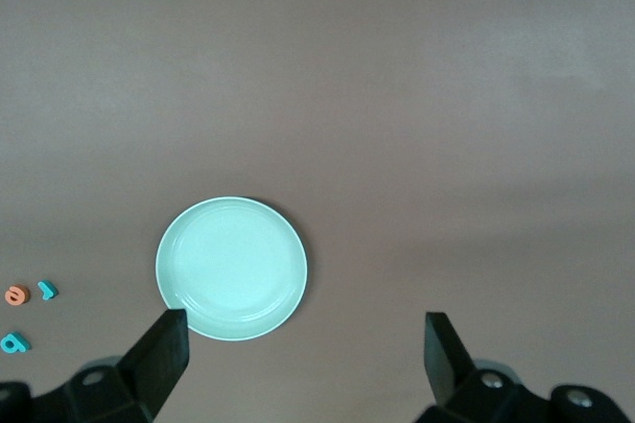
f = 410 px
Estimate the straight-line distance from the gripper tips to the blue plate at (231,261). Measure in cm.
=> 41.6
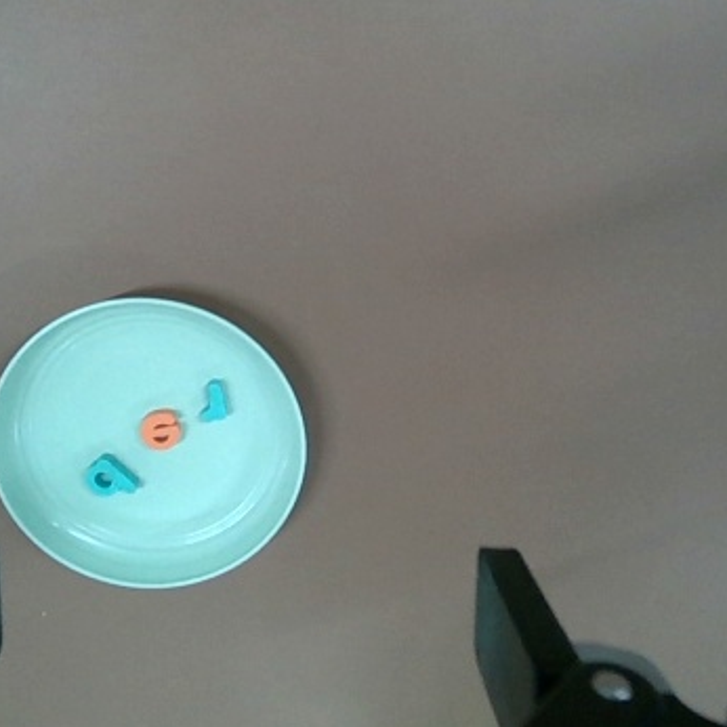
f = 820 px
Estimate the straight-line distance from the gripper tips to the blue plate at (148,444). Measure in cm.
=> 37.3
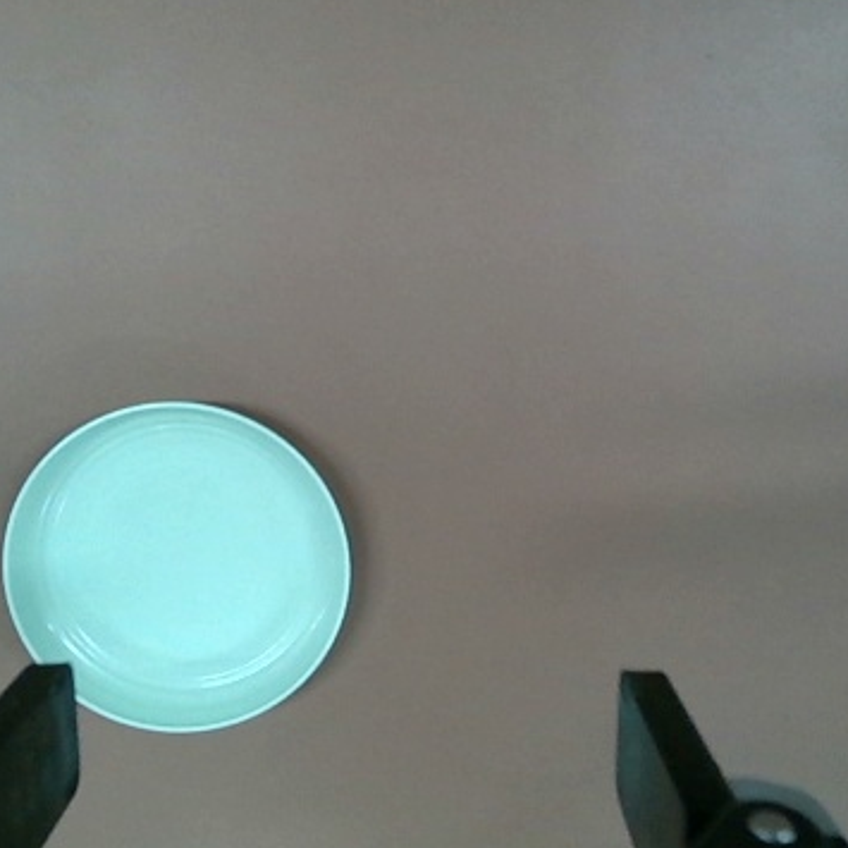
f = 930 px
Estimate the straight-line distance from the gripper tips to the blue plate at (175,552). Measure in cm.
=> 41.4
